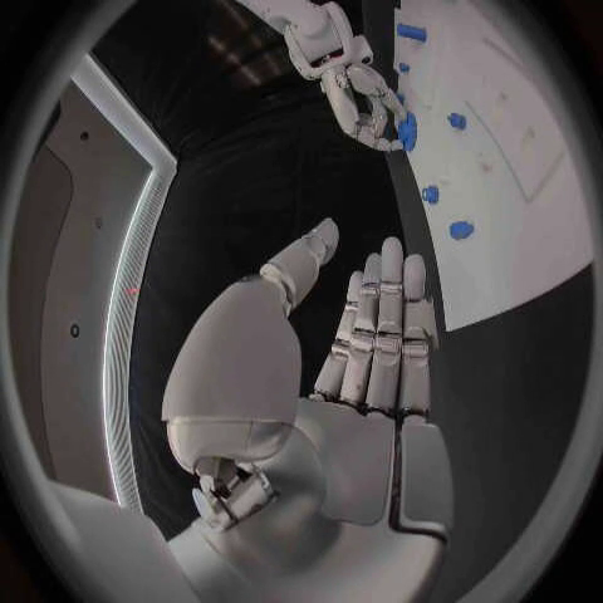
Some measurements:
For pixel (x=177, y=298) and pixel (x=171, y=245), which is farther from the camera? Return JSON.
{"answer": "pixel (x=171, y=245)"}
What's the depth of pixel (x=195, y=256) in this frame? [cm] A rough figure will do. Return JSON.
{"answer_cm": 83}
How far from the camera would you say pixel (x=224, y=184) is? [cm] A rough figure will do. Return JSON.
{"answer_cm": 93}
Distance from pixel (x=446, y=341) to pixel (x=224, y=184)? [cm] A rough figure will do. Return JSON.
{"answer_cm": 122}
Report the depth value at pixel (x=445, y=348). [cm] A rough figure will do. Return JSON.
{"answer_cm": 19}
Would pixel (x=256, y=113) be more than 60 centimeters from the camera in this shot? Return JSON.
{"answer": true}
